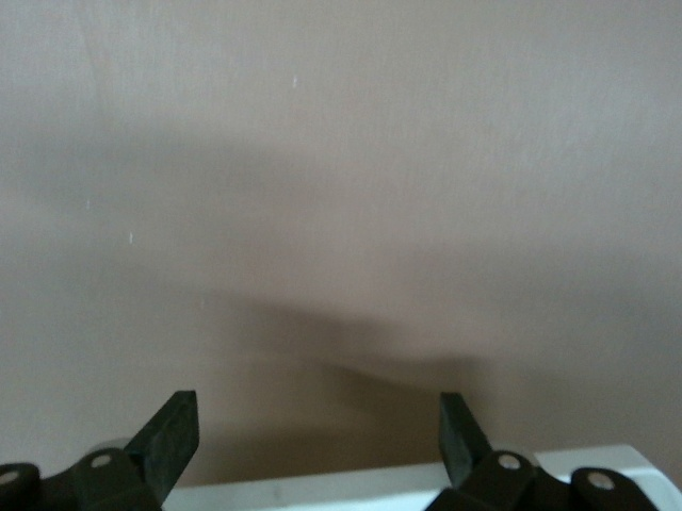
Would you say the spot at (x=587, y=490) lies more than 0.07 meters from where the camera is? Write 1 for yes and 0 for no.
1
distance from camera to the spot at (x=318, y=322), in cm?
21.1 centimeters
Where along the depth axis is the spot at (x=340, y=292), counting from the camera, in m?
0.207 meters
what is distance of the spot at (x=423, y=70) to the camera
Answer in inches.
7.1 inches
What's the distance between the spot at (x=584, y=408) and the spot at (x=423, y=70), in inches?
7.6 inches
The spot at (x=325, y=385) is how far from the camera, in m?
0.219 meters
